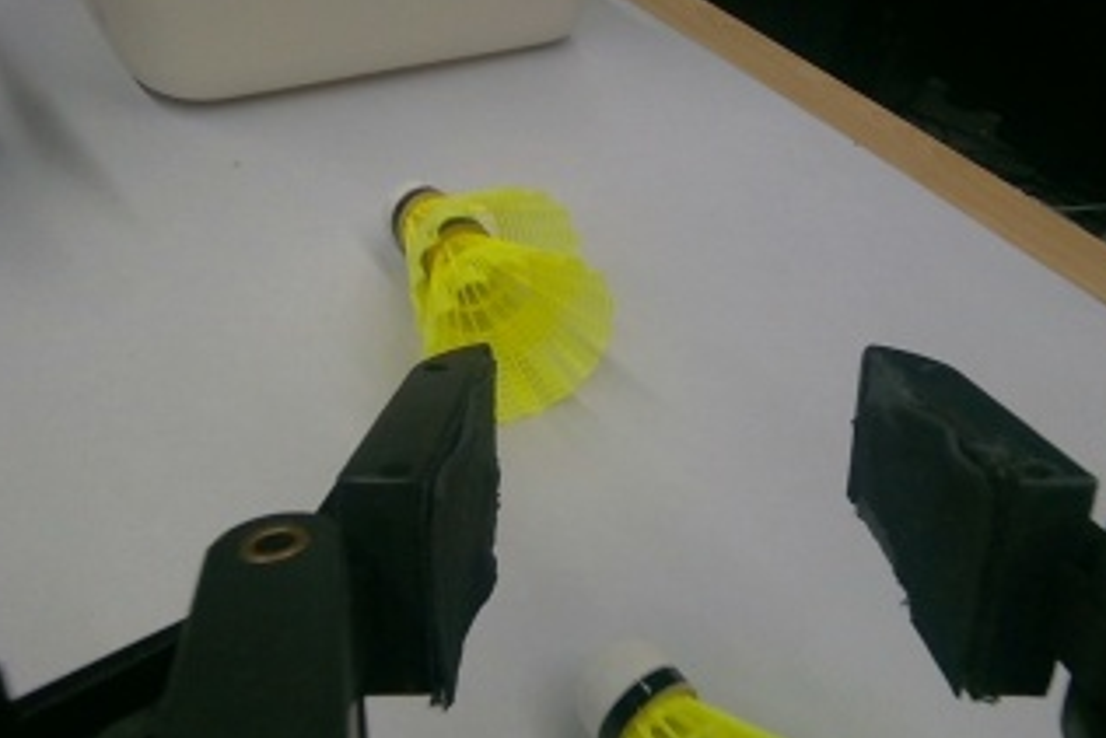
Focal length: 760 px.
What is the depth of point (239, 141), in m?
0.333
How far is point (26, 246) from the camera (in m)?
0.271
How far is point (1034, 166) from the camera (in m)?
1.643
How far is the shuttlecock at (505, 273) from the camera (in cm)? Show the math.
Physical span ≈ 7.8 cm
Edge pixels: (486, 190), (538, 412)
Apparent span = √((538 − 486)² + (412 − 190)²) = 228 px
Depth = focal length × physical span ÷ apparent span = 760 × 7.8 ÷ 228 = 26.0 cm
